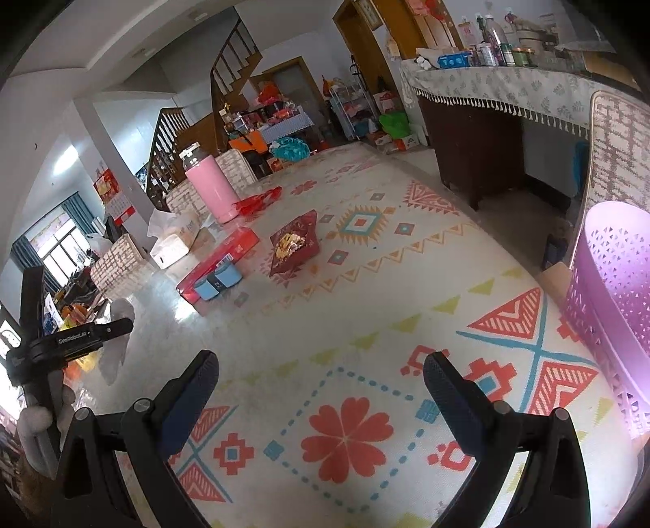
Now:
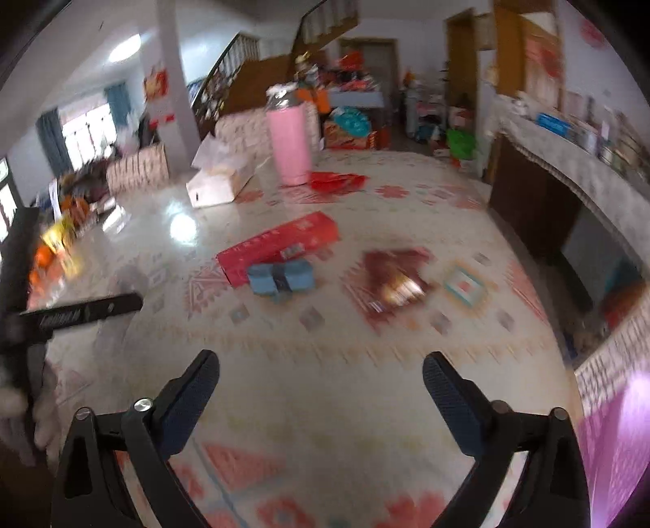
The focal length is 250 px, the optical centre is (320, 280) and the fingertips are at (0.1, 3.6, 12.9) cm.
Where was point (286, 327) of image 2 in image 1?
[225, 312]
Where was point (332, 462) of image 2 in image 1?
[261, 393]
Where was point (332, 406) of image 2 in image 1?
[257, 350]
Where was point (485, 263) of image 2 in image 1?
[381, 198]
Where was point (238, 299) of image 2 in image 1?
[196, 311]
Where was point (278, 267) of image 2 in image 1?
[212, 274]
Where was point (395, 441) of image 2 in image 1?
[307, 357]
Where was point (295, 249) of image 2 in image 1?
[226, 259]
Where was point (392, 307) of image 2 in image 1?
[285, 260]
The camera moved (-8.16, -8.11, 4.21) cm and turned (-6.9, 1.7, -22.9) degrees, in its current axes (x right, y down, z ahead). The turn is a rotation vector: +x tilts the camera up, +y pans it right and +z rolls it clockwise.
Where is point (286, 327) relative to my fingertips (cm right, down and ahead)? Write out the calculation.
Match in image 1: (225, 312)
Lens distortion: small
Corrected for the turn = (225, 312) rotated by (6.9, -1.7, 22.9) degrees = (217, 241)
Disparity in y = 241 − 327 = -86 px
Pixels from centre = 241 − 280 = -39 px
Depth = (focal length × move down − pixels from centre × move ahead) ÷ disparity = (250 × (-8.11) − (-39) × 4.21) ÷ (-86) = (-2027.5 − (-164.19)) ÷ (-86) = -1863.31 ÷ (-86) = 21.7 cm
Right of the camera ≈ -3.1 cm
Down from the camera ≈ 4.2 cm
From the fingertips = (right, down, depth) − fingertips = (-3.1, 4.2, 21.7) − (0.1, 3.6, 12.9) = (-3.2, 0.6, 8.8) cm
Between the fingers? no
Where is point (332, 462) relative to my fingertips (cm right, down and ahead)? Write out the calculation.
Match in image 1: (261, 393)
Lens distortion: too large to triangulate
Depth ≈ 13.1 cm
Right of the camera ≈ 0.7 cm
Down from the camera ≈ 11.8 cm
From the fingertips = (right, down, depth) − fingertips = (0.7, 11.8, 13.1) − (0.1, 3.6, 12.9) = (0.6, 8.2, 0.2) cm
Between the fingers? no
